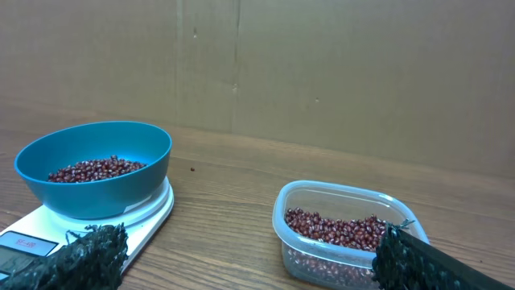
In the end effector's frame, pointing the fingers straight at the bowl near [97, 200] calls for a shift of 16.5 cm to the left and 9.4 cm down.
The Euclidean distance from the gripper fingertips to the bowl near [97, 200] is 24.1 cm.
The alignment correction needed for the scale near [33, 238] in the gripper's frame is 24.7 cm to the left and 14.3 cm down.
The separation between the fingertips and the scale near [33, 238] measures 32.0 cm.
